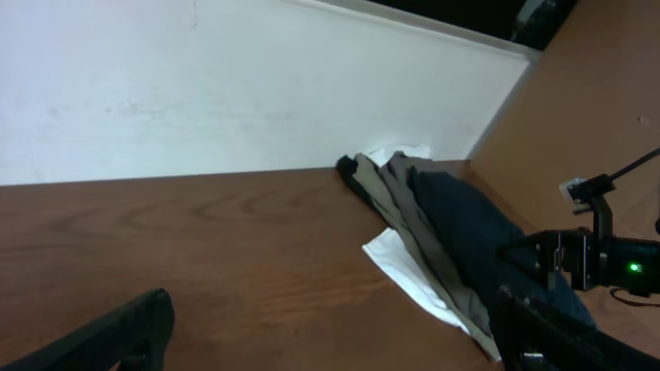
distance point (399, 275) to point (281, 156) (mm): 358
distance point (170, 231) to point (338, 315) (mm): 310
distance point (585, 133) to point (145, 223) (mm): 995
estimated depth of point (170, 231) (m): 0.56
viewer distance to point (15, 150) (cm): 50
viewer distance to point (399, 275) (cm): 64
